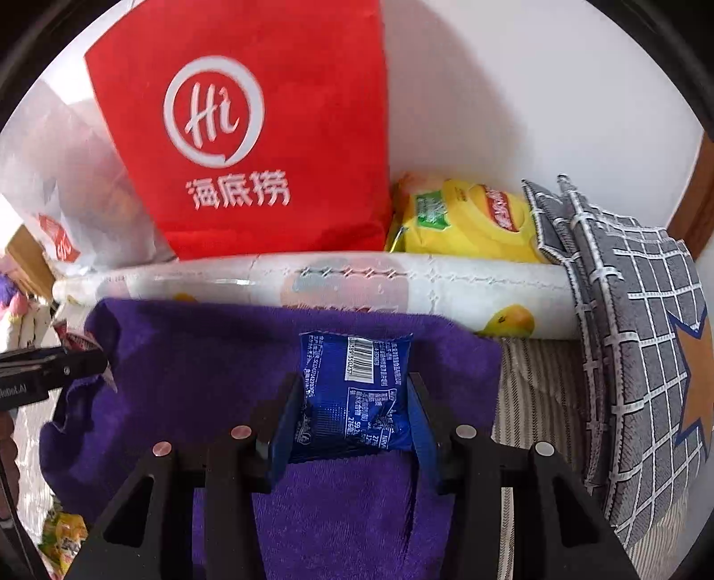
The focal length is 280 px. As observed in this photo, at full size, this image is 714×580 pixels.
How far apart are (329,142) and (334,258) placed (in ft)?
0.250

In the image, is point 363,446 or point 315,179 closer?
point 363,446

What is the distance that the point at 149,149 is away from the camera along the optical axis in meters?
0.145

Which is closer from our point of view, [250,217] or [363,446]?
[363,446]

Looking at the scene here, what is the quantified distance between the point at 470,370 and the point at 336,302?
0.300 ft

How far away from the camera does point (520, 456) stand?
2.50 inches

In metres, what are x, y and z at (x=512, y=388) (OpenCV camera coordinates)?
(0.115, 0.056, 0.167)

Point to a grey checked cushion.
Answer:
(633, 321)

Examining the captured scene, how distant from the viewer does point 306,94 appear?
115mm

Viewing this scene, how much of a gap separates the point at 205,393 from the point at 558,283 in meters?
0.273

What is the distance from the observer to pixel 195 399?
0.171 m

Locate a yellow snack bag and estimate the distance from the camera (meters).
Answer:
(464, 219), 0.207 meters

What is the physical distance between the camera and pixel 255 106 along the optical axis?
123mm

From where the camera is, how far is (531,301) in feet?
0.531

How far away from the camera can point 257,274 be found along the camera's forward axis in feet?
0.592

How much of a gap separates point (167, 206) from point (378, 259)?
0.643ft

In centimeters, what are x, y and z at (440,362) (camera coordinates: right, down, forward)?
(5.0, 3.0, 15.0)

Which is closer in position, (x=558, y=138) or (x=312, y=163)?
(x=312, y=163)

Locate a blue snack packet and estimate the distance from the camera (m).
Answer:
(357, 393), 0.105 m

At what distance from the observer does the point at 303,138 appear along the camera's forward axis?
139 millimetres
